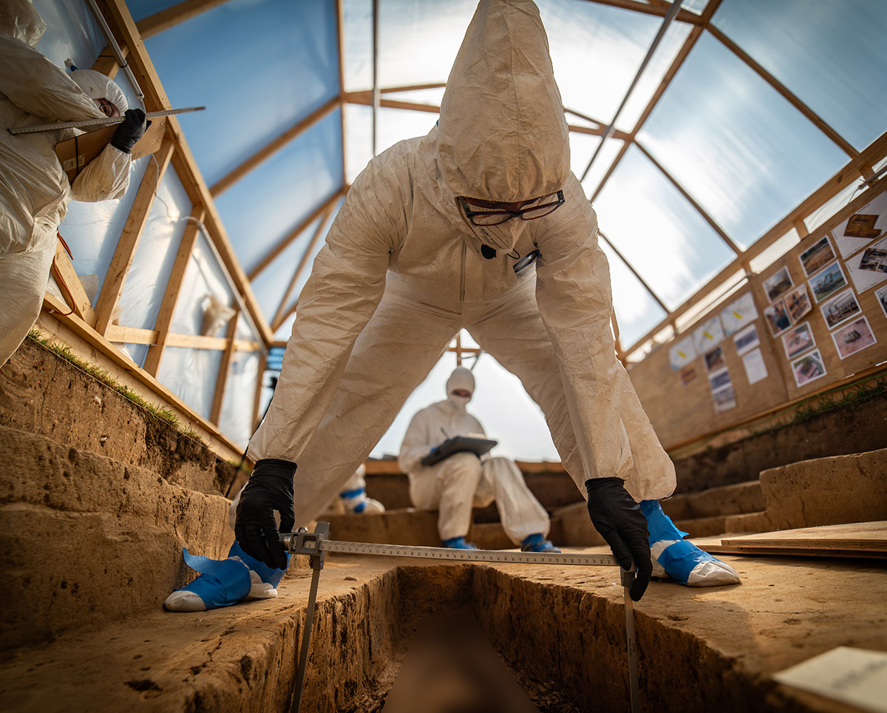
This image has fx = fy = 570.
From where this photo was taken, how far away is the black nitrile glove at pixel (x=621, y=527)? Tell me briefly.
Depth: 819 mm.
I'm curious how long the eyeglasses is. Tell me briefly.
Around 153 mm long.
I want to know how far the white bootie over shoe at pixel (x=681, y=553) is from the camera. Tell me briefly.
896 mm.
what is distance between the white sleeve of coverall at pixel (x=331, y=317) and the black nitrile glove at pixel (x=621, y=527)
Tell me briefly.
Around 552 mm, point to point.
